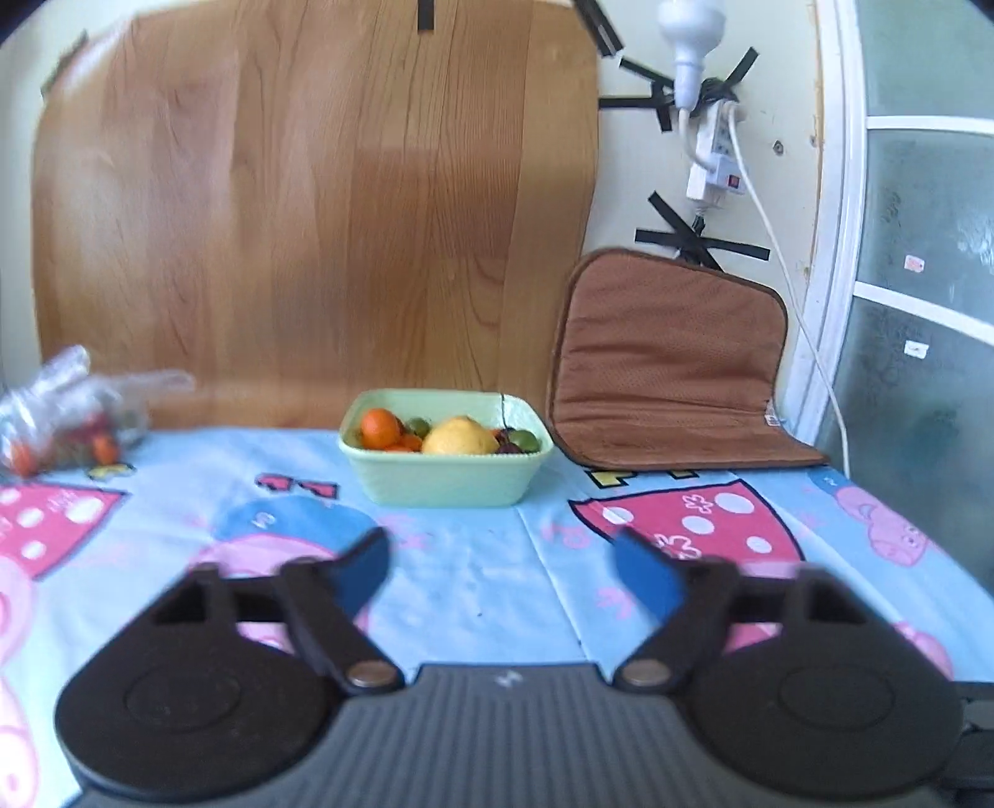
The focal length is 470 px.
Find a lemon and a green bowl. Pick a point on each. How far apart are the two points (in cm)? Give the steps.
Lemon: pixel (457, 436), depth ≈ 36.6 cm
Green bowl: pixel (391, 478), depth ≈ 34.6 cm
Offset in the image plane ≈ 5.8 cm
Depth offset = 36.6 - 34.6 = 2.0 cm
Distance = √(offset in the image plane² + depth offset²) = √(5.8² + 2.0²) = 6.1 cm
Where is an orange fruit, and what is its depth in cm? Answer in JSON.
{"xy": [378, 427], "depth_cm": 38.5}
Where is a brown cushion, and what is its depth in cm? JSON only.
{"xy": [668, 352], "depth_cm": 58.1}
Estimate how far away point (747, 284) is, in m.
0.58
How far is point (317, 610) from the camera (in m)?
0.08
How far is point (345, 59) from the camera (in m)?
0.36
